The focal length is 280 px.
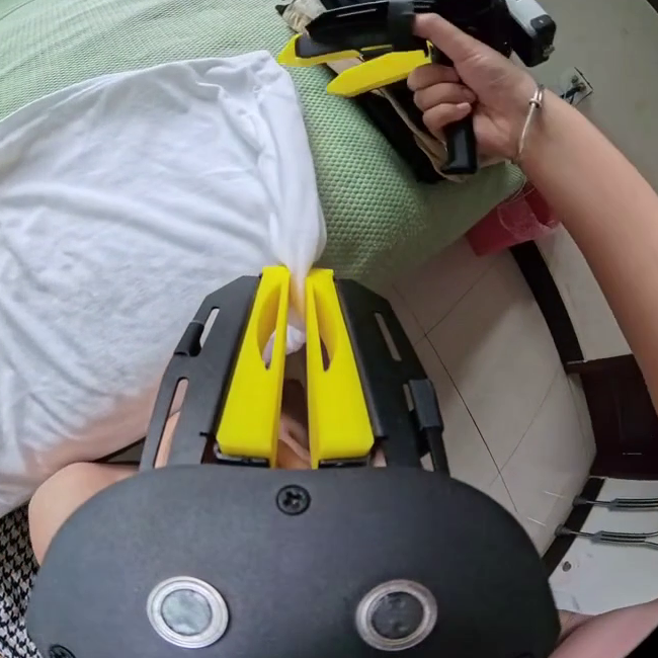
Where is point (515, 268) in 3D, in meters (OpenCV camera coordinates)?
(0.849, -0.237, 1.117)

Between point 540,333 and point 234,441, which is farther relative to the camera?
point 540,333

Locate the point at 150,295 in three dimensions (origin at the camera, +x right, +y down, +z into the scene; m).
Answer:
(-0.151, -0.025, 0.209)

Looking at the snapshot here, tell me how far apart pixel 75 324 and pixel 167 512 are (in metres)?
0.237

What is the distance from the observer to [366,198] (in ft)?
0.954

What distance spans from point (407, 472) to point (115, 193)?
306 mm

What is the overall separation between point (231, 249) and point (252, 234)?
0.081 ft

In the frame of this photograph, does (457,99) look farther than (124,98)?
No

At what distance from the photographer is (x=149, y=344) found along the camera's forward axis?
210 millimetres

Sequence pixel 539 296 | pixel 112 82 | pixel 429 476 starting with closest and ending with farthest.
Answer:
pixel 429 476 → pixel 112 82 → pixel 539 296

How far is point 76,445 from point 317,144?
1.333ft

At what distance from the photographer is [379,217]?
0.982 feet

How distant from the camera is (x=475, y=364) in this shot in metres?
0.958

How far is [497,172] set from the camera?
414 millimetres

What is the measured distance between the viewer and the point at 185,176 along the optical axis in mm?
226

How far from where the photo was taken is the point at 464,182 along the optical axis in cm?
36.2

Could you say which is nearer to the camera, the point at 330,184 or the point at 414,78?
the point at 414,78

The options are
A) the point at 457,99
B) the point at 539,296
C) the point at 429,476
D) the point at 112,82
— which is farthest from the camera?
the point at 539,296

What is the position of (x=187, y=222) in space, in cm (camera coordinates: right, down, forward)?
(-12.7, -9.4, 22.2)

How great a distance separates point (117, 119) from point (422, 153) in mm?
354

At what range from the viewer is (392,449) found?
69mm

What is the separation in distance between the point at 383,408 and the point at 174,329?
0.664ft

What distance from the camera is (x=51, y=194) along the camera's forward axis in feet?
0.568
